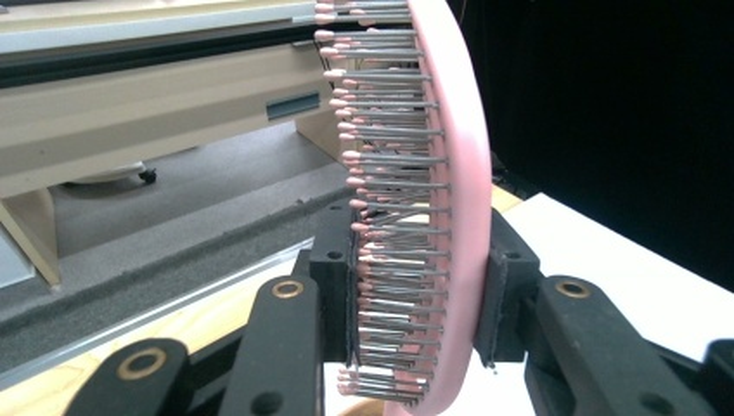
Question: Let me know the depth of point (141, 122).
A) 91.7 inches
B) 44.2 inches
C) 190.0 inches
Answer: B) 44.2 inches

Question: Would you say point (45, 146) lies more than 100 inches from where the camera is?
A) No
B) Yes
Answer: A) No

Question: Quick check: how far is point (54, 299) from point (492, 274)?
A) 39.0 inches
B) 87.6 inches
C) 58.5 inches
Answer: C) 58.5 inches

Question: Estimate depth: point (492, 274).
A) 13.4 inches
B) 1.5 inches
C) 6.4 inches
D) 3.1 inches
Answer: D) 3.1 inches

